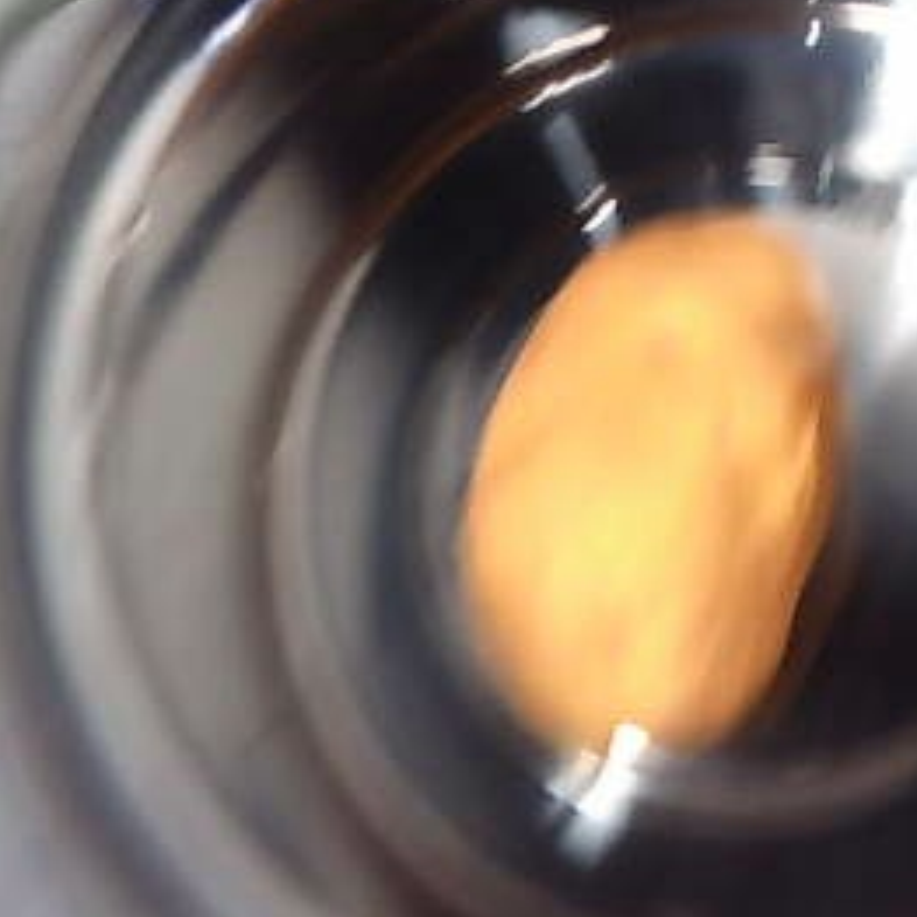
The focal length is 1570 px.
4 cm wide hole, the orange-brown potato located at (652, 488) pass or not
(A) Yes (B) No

(B)

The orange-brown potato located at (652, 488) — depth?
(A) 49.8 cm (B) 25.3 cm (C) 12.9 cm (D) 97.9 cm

(B)

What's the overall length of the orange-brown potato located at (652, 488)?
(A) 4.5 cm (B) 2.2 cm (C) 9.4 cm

(C)

